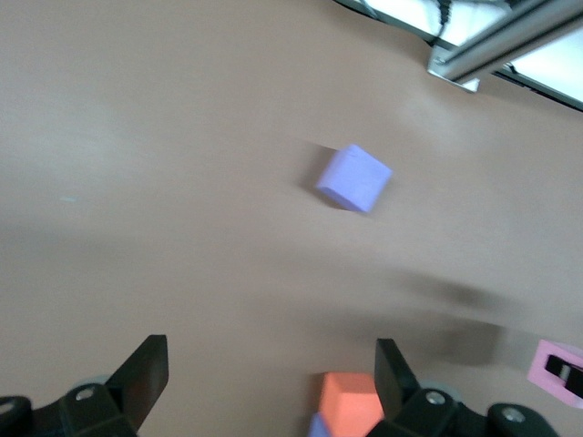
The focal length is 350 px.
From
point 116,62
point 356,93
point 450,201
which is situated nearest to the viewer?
point 116,62

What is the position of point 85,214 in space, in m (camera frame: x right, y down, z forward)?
(-0.252, -0.010, 0.423)

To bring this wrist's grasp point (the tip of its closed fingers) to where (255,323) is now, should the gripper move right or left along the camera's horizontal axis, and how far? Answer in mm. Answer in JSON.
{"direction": "left", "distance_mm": 42}

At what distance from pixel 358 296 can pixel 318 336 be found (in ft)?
0.260

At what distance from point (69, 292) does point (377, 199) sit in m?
0.414

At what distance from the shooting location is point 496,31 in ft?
1.314

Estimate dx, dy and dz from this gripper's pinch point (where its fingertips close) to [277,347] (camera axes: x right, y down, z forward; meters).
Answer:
(-0.013, 0.108, 0.315)

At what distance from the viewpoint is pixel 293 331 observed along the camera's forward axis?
483 millimetres

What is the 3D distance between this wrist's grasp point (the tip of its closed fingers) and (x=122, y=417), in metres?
0.085

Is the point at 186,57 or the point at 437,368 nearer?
the point at 186,57

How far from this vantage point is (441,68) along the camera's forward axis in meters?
0.500

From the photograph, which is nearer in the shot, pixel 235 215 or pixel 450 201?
pixel 235 215

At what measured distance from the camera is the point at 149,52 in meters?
0.429

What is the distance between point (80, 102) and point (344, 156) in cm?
32.1

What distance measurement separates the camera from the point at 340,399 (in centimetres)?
44.1

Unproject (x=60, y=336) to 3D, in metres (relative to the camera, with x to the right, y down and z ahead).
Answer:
(-0.283, 0.138, 0.424)

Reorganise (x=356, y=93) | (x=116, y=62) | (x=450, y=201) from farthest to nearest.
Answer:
(x=450, y=201), (x=356, y=93), (x=116, y=62)

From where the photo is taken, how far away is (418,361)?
0.525 meters

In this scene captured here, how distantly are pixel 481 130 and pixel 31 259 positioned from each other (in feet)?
2.069

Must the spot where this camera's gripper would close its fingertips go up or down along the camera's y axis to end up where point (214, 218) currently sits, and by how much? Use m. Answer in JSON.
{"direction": "up", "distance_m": 0.068}

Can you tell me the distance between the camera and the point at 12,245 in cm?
40.9

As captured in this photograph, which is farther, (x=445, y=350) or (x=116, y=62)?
(x=445, y=350)

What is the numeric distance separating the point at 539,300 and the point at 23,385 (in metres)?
0.738

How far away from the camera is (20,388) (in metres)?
0.418

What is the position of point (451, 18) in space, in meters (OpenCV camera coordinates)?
(0.227, -0.294, 0.505)

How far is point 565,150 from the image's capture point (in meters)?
0.562

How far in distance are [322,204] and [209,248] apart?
0.528ft
